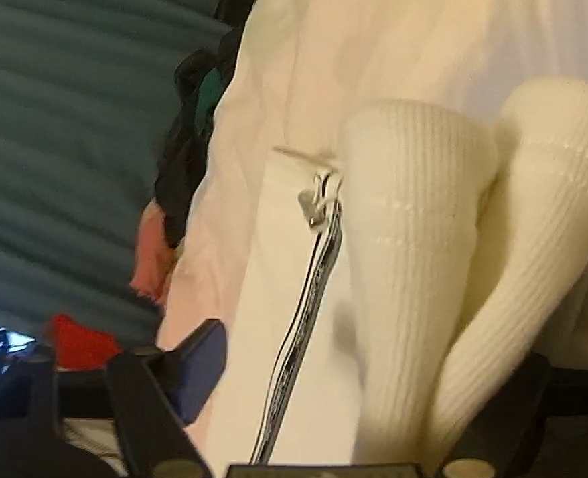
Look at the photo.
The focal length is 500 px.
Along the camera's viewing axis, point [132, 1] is 4.3 feet out.
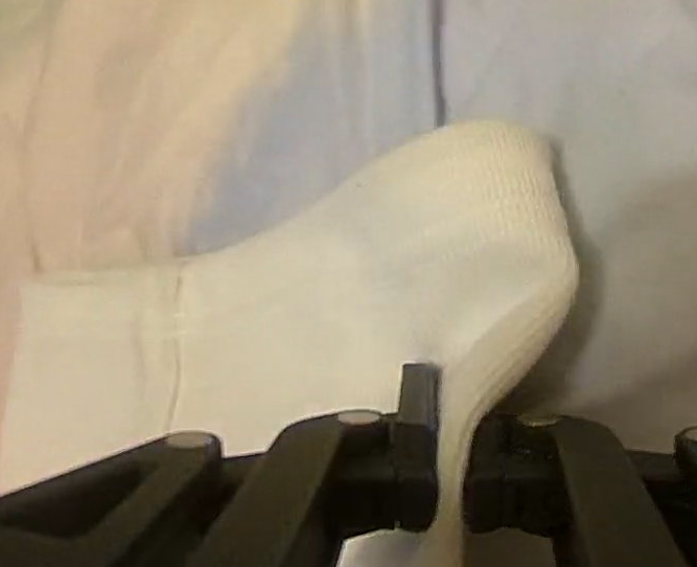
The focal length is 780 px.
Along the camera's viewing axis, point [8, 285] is 1.0 feet out.
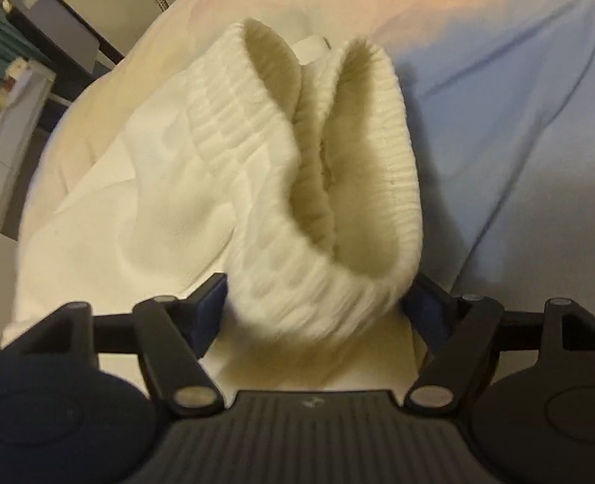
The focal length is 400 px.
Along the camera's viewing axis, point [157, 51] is 1.5 feet out.
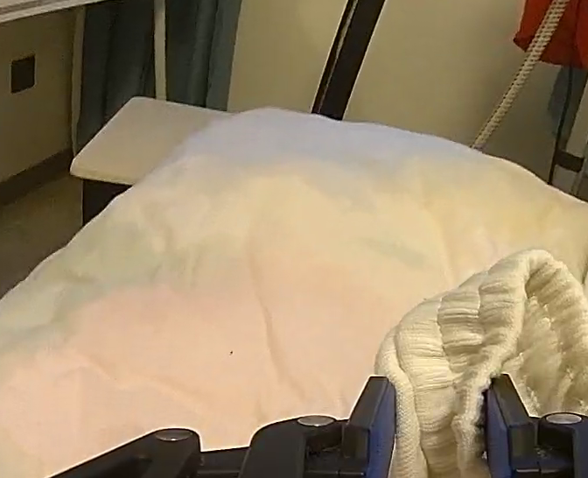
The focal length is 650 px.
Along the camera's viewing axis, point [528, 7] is 3.9 feet out.
